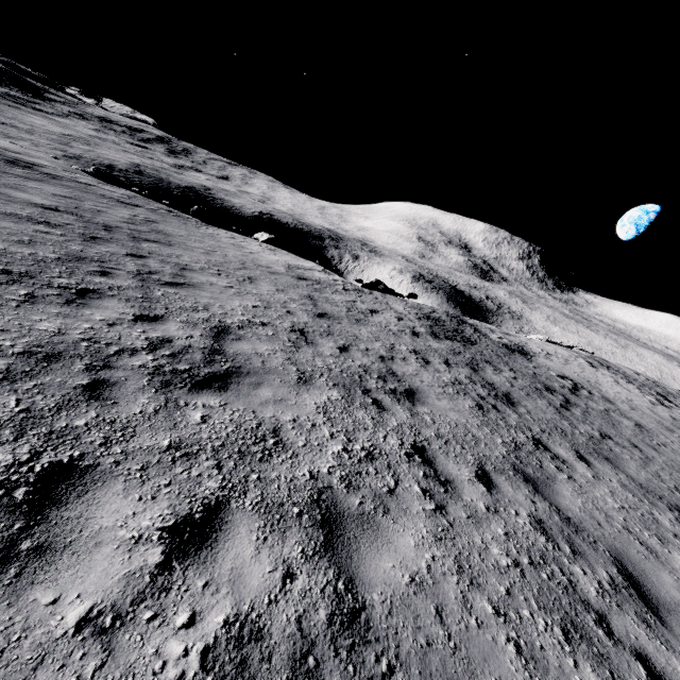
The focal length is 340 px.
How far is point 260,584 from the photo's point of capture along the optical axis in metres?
2.32

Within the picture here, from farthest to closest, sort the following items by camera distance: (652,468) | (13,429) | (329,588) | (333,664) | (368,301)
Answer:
1. (368,301)
2. (652,468)
3. (13,429)
4. (329,588)
5. (333,664)

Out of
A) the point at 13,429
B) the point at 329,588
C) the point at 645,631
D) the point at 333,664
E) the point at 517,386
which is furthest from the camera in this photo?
the point at 517,386

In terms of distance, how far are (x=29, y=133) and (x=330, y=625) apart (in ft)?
361

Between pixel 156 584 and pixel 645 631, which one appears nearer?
pixel 156 584

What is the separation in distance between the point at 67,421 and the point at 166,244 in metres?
9.35

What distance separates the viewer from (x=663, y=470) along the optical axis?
29.3 feet

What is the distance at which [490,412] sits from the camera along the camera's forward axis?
8086 mm

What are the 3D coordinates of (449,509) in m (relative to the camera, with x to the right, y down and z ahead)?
(1.28, 1.98, 3.96)

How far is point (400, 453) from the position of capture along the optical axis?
4711 millimetres

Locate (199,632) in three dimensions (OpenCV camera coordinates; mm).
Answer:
(-803, 1669, 1938)

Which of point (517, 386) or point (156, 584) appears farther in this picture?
point (517, 386)

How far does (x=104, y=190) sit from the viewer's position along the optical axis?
1598cm

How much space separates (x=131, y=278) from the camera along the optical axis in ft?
22.8

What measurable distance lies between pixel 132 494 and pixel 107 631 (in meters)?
0.94

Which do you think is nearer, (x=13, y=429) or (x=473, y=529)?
(x=13, y=429)

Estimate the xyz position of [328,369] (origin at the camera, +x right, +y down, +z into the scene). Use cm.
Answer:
(-22, 57, 662)

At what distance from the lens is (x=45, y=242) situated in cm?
676

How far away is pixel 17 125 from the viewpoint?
76812 millimetres

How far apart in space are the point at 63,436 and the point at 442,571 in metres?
3.48

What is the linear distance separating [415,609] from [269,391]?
312 centimetres

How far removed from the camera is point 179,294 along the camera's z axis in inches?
284

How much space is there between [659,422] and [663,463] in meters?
6.64
